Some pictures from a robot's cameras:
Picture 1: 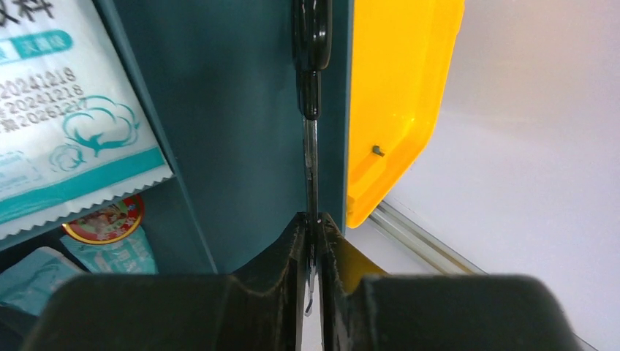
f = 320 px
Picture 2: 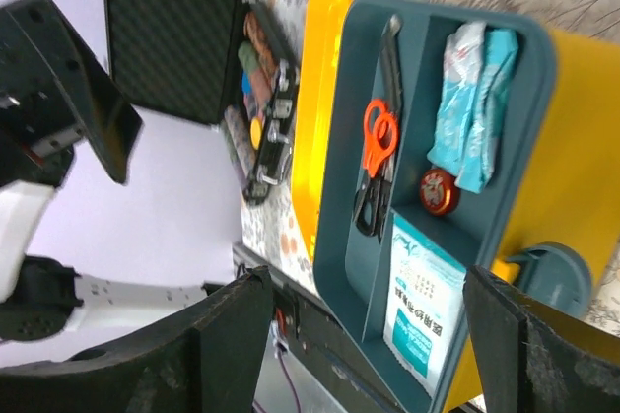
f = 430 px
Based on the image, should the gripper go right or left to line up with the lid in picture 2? right
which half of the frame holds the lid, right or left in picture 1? left
